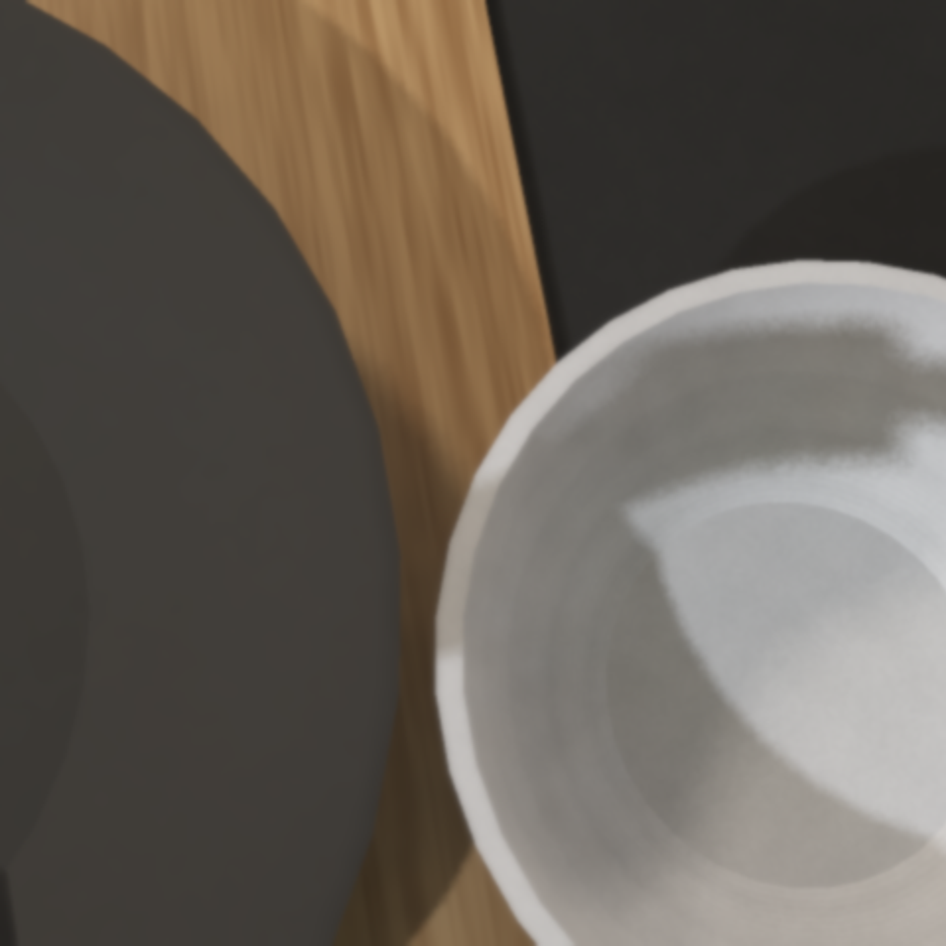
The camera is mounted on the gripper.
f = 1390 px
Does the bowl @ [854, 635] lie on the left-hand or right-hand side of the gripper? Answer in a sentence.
For alignment with the bowl @ [854, 635], the direction of travel is right.

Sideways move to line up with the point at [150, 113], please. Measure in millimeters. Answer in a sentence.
Laterally, the point at [150, 113] lies away from the gripper tips by 59 mm to the left.

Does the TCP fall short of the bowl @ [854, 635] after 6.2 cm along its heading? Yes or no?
yes

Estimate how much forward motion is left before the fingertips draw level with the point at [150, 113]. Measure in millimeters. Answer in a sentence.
In the gripper's forward direction, the gap from the tips to the point at [150, 113] measures 96 mm.

